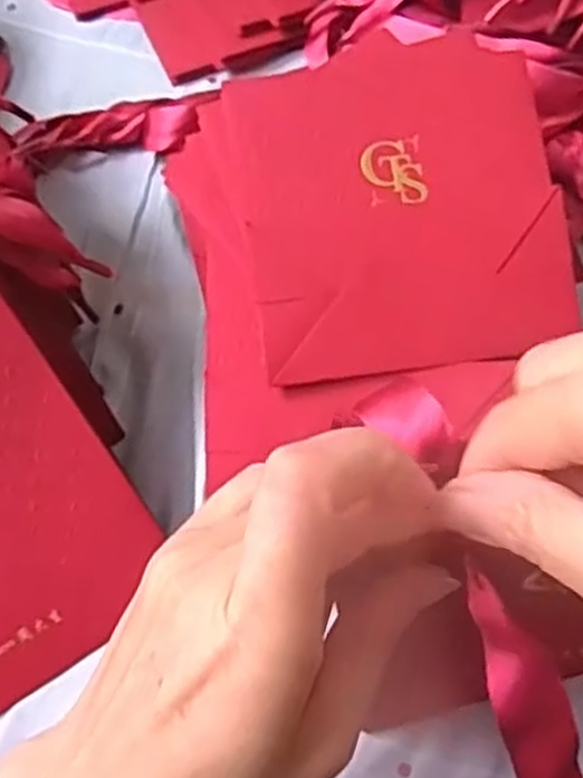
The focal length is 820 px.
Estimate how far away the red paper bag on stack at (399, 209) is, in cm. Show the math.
Edge pixels: (376, 33), (440, 368)
Actual size ≈ 14.9 cm
Apparent size = √((440 - 376)² + (368 - 33)²) = 341 px
Distance = focal length × actual size / apparent size = 820 × 14.9 / 341 = 35.8 cm
